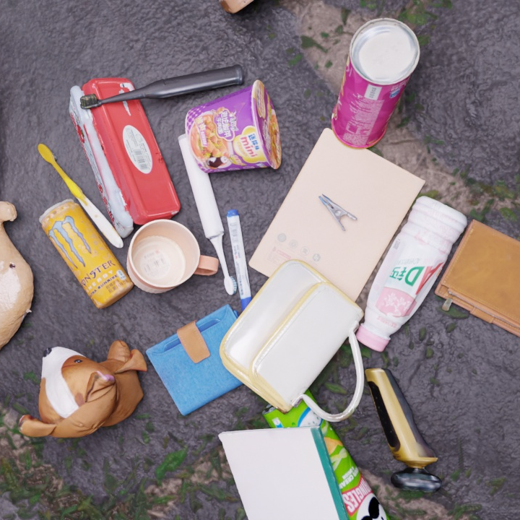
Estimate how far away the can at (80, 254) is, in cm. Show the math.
Edges: (52, 205), (118, 299)
Real size across the view ≈ 15.4 cm
Apparent size = √((118 - 52)² + (299 - 205)²) = 115 px
Focal length ≈ 660 px
Depth = focal length · real size / apparent size = 660 · 15.4 / 115 = 88.4 cm
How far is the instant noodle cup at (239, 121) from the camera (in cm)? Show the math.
Edges: (184, 126), (278, 126)
Real size across the view ≈ 11.9 cm
Apparent size = 278 - 184 = 94 px
Depth = focal length · real size / apparent size = 660 · 11.9 / 94 = 83.6 cm
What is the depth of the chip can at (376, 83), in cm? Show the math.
Edges: (399, 20), (341, 141)
Real size across the view ≈ 15.3 cm
Apparent size = √((399 - 341)² + (141 - 20)²) = 134 px
Depth = focal length · real size / apparent size = 660 · 15.3 / 134 = 75.4 cm
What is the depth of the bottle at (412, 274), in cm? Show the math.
Edges: (445, 204), (367, 346)
Real size across the view ≈ 20.2 cm
Apparent size = √((445 - 367)² + (346 - 204)²) = 162 px
Depth = focal length · real size / apparent size = 660 · 20.2 / 162 = 82.3 cm
